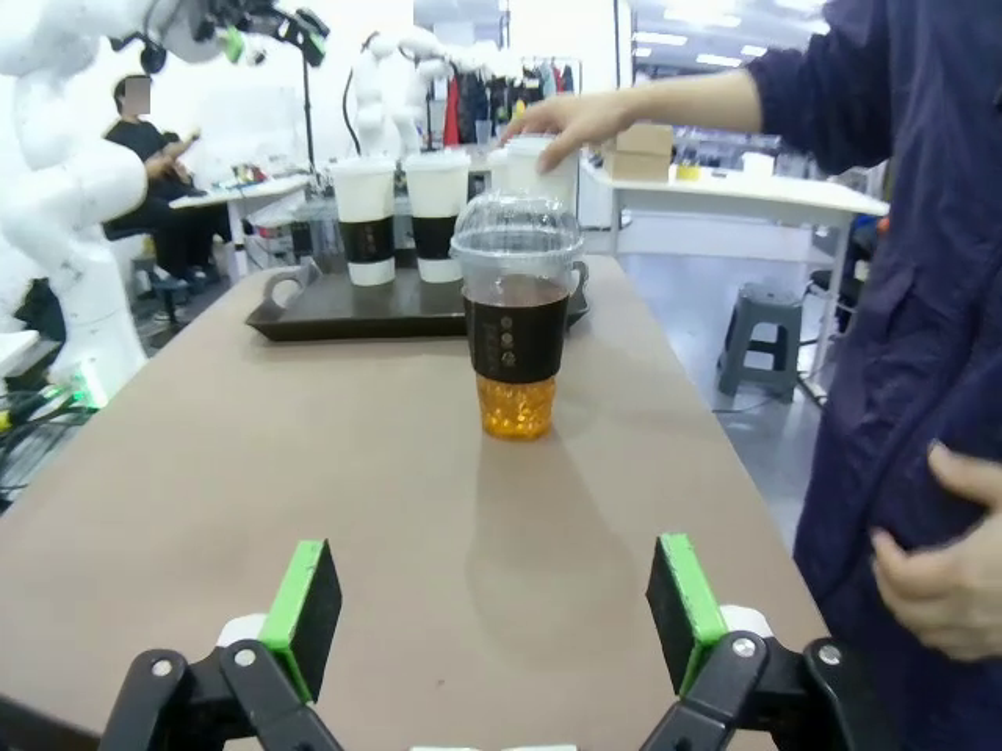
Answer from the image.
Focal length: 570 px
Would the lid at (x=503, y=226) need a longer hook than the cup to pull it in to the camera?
no

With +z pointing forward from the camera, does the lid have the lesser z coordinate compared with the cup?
yes

